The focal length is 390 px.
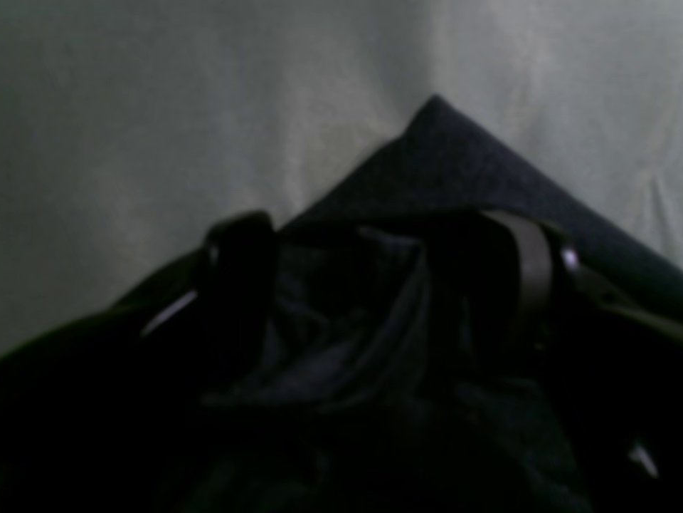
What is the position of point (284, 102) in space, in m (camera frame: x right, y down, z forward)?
(-0.018, -0.049, 0.125)

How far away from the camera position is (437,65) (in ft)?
0.450

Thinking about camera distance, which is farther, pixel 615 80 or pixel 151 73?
pixel 615 80

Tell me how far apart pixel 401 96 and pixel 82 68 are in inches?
3.74

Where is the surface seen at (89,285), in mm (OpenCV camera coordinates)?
(-68, 8, 111)

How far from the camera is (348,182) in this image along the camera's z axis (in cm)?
11.9

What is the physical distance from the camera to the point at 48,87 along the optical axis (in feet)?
0.369

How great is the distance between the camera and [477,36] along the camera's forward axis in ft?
0.464

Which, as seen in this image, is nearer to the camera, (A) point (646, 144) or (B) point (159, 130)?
(B) point (159, 130)

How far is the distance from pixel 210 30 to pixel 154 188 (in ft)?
0.169

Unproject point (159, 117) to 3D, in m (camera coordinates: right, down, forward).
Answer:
(-0.052, -0.040, 0.117)

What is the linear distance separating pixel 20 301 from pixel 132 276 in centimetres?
2.7

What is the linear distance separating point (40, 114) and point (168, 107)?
0.032 m

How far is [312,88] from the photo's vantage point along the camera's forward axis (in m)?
0.127

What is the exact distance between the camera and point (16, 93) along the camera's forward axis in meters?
0.111

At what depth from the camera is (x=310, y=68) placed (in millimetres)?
127

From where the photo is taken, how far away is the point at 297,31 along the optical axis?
5.01 inches

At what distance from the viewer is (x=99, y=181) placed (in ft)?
0.372

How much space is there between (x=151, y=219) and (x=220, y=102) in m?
0.040

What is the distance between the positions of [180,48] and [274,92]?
0.029m

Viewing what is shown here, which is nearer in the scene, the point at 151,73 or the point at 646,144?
the point at 151,73
